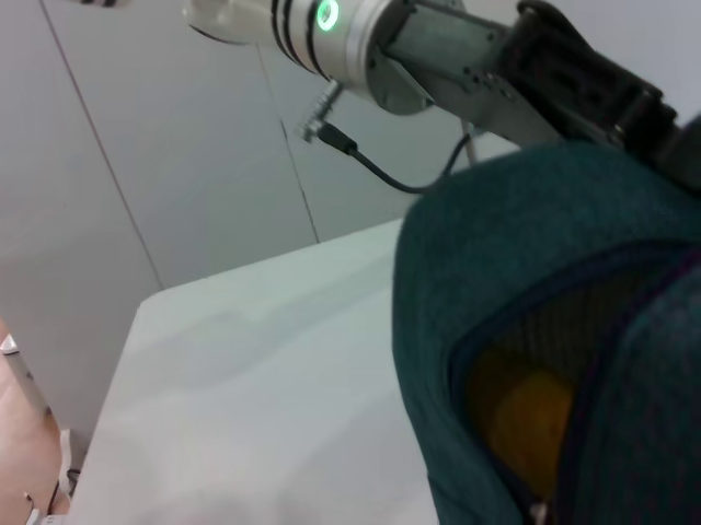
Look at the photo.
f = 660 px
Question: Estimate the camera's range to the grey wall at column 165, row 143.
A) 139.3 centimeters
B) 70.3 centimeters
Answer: A) 139.3 centimeters

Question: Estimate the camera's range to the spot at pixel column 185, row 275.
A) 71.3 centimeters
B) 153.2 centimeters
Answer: B) 153.2 centimeters

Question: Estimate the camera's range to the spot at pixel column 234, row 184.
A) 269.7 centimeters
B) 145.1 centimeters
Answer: B) 145.1 centimeters

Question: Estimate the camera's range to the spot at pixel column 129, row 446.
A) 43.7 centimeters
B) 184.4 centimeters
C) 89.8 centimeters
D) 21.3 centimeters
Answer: A) 43.7 centimeters

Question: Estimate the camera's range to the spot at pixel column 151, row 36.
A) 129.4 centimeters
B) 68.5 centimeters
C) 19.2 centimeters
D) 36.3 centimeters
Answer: A) 129.4 centimeters

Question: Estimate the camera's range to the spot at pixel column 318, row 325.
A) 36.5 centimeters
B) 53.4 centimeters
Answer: B) 53.4 centimeters

